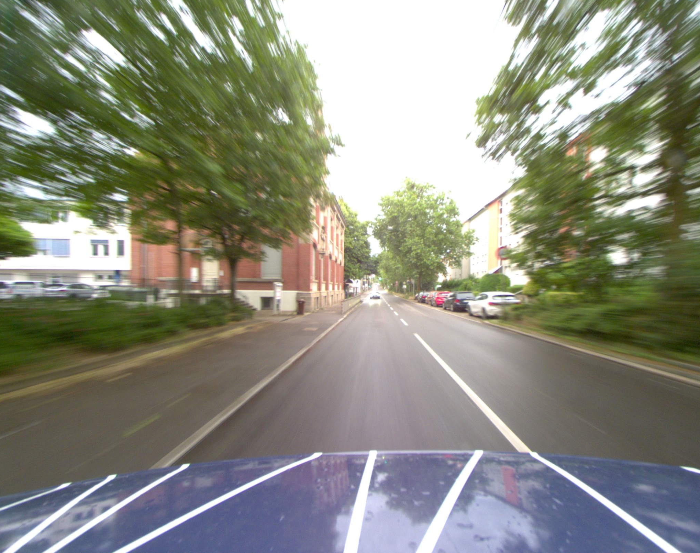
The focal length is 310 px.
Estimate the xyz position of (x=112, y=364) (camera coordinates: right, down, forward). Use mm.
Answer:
(-4725, 1766, 6579)

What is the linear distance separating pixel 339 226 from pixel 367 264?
30.0ft

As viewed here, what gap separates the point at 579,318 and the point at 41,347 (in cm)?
1232

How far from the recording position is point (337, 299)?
1396 inches

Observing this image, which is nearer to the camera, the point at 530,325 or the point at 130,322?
the point at 130,322

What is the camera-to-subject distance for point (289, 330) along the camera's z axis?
13.1 metres

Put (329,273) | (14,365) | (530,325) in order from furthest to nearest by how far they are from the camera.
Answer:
(329,273), (530,325), (14,365)

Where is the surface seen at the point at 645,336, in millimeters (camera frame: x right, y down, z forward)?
(5714, 1160, 5551)

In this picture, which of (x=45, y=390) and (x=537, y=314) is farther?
(x=537, y=314)

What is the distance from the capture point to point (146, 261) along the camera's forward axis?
22156 millimetres

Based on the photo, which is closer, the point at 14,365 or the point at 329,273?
the point at 14,365

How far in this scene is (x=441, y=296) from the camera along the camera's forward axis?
27.9m

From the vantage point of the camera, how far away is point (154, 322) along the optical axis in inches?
338

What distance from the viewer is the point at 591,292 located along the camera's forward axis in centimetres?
894

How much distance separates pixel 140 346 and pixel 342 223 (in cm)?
3290

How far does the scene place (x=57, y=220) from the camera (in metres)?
11.5

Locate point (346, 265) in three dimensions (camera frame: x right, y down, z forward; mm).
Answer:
(-352, -1540, 43989)

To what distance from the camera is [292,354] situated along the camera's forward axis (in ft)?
27.9

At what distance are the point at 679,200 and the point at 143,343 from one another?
41.5ft

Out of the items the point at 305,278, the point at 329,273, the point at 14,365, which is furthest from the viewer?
the point at 329,273

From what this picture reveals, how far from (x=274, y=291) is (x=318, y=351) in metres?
13.1

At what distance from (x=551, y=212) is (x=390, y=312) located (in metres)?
14.5

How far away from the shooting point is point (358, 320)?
17299mm
